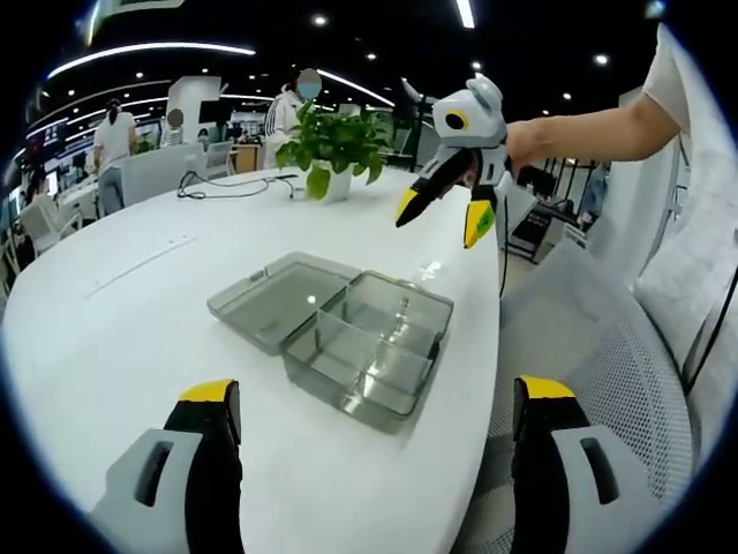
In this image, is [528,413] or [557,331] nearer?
[528,413]

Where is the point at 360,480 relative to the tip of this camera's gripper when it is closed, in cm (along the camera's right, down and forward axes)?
(-1.4, 9.5, 1.8)

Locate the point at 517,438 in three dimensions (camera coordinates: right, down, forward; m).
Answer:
(0.054, 0.061, 0.065)

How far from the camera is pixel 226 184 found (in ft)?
2.711

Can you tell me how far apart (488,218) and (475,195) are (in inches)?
1.11

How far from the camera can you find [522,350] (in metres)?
0.262

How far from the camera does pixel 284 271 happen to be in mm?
318

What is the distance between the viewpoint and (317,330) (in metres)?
0.232

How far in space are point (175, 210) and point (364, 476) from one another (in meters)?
0.787

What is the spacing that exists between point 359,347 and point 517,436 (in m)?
0.202

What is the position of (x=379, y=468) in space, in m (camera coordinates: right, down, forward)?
(0.004, 0.149, 0.145)

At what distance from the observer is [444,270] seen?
0.439m

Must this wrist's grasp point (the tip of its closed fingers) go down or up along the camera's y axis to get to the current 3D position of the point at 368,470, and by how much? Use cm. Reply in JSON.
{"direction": "down", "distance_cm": 9.1}

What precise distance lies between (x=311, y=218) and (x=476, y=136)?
0.440m

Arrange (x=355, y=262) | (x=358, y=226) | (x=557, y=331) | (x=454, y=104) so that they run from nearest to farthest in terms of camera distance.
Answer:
(x=454, y=104) < (x=557, y=331) < (x=355, y=262) < (x=358, y=226)

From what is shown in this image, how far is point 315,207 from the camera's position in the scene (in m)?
0.654

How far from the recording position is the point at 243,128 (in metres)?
3.840

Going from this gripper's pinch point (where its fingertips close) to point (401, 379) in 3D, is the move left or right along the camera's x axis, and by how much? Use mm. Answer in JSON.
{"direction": "right", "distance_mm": 24}

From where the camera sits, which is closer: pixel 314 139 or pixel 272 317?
pixel 272 317

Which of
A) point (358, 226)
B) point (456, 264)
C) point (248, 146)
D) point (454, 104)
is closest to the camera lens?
point (454, 104)

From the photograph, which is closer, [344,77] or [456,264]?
[456,264]

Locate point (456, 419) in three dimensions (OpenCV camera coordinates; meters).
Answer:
(0.077, 0.135, 0.190)

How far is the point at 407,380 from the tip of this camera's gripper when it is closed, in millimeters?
123

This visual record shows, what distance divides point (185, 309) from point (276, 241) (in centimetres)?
23.0

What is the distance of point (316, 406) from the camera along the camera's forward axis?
0.186 m

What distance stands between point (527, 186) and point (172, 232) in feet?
11.733

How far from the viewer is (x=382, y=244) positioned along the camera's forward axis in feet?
1.633
